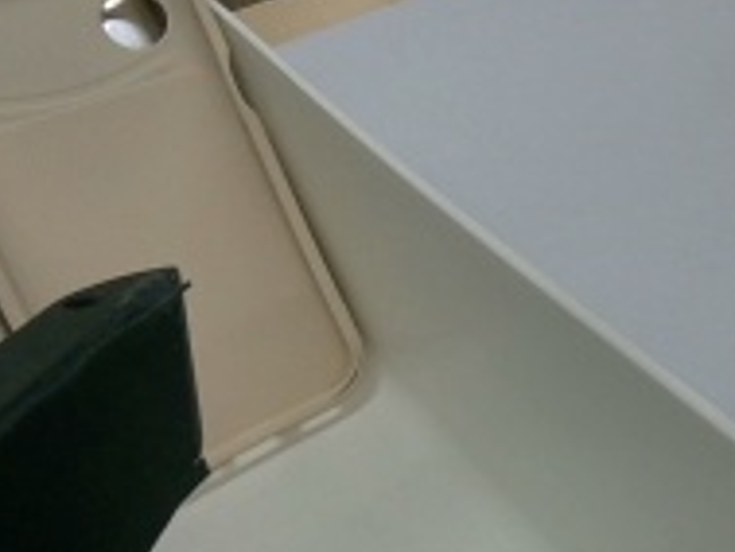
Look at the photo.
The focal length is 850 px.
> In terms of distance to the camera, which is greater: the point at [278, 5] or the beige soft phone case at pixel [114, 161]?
The point at [278, 5]
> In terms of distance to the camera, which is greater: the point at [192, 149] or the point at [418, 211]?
The point at [192, 149]
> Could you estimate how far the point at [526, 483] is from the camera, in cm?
Roughly 21.3 centimeters
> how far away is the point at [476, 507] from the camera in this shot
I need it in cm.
Roughly 23.6 centimeters
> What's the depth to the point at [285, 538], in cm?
Roughly 23.9 centimeters
